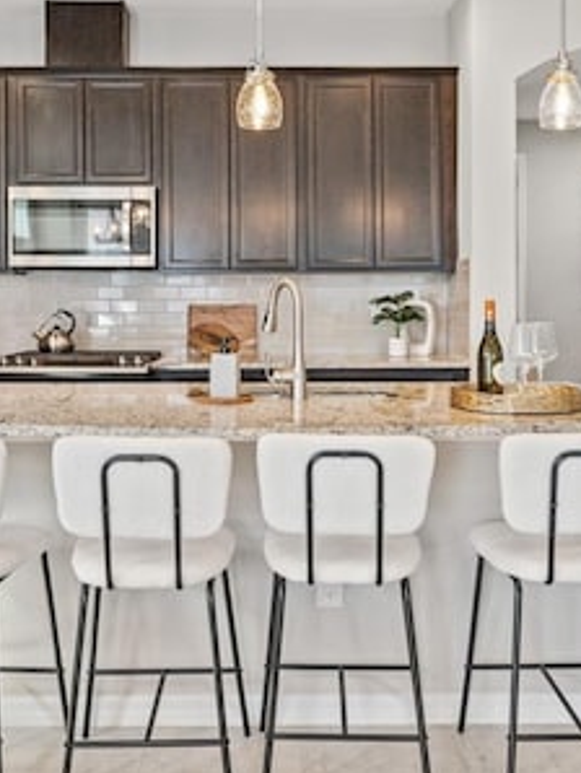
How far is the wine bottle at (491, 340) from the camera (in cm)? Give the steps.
Opposite edges: (492, 299), (488, 393)
Real size ≈ 29.4 cm
Apparent size = √((492 − 488)² + (393 − 299)²) = 94 px
Focal length ≈ 950 px
Distance from the camera = focal length × real size ÷ apparent size = 950 × 29.4 ÷ 94 = 297.1 cm
